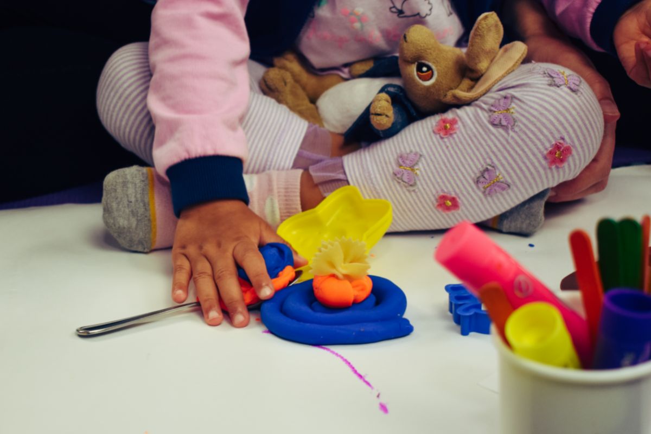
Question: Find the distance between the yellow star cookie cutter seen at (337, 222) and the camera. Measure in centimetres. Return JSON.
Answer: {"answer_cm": 71.7}

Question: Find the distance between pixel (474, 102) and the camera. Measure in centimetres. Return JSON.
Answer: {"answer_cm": 73.1}

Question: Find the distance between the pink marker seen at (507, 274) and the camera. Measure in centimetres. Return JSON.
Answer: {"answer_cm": 41.4}

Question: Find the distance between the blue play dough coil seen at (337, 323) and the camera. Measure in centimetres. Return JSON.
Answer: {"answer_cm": 57.7}

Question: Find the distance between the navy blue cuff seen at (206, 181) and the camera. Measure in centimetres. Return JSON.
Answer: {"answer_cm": 68.0}

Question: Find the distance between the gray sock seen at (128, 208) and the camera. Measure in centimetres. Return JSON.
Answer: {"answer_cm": 71.2}

